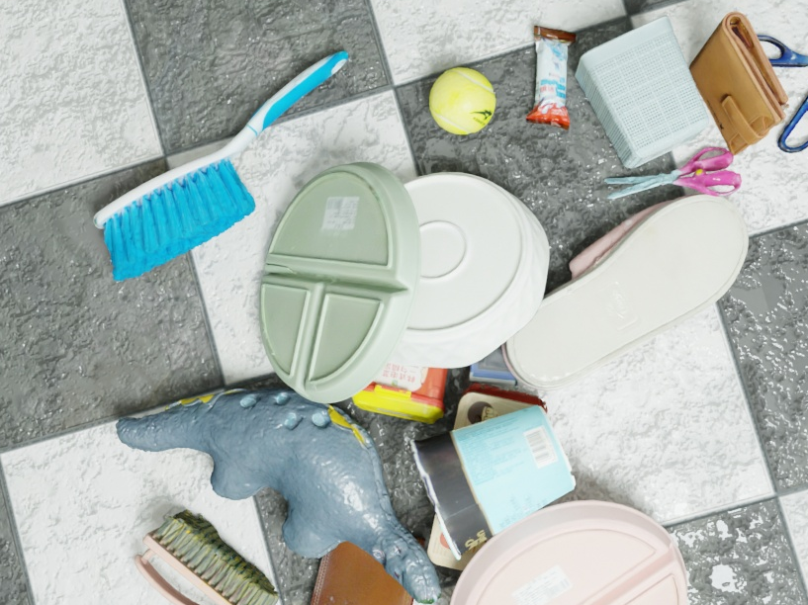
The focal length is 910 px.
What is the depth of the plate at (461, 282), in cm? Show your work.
Edges: (464, 172), (464, 367)
Real span across the view ~ 18.4 cm
Span in the image = 367 - 172 = 195 px
Depth = focal length * real span / span in the image = 910 * 18.4 / 195 = 85.9 cm
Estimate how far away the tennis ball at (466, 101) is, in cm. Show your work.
Edges: (462, 67), (462, 135)
Real span across the view ~ 6.8 cm
Span in the image = 135 - 67 = 68 px
Depth = focal length * real span / span in the image = 910 * 6.8 / 68 = 91.0 cm
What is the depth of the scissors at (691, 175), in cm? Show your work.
Edges: (604, 180), (740, 175)
Real span across the view ~ 13.4 cm
Span in the image = sqrt((740 - 604)**2 + (180 - 175)**2) = 136 px
Depth = focal length * real span / span in the image = 910 * 13.4 / 136 = 89.7 cm
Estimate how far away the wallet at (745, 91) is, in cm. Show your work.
Edges: (713, 30), (766, 136)
Real span across the view ~ 11.0 cm
Span in the image = sqrt((766 - 713)**2 + (136 - 30)**2) = 119 px
Depth = focal length * real span / span in the image = 910 * 11.0 / 119 = 84.1 cm
